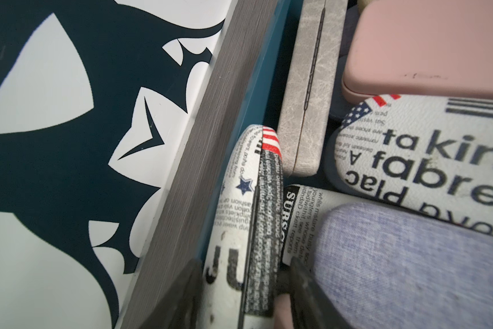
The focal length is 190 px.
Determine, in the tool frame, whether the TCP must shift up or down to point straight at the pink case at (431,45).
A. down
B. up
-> B
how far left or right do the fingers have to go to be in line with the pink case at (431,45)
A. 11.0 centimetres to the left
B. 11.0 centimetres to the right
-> B
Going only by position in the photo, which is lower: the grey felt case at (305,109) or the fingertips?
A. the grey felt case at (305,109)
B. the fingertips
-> B
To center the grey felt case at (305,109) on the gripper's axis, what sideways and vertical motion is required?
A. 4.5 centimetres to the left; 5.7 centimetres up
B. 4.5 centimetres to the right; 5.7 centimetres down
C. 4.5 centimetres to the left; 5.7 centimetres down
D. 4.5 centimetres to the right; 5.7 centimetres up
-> D
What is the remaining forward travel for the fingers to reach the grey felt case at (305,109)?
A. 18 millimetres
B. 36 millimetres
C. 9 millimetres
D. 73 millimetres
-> D
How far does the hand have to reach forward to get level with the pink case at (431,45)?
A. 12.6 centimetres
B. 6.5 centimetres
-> B
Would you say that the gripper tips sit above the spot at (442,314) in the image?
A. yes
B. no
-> A
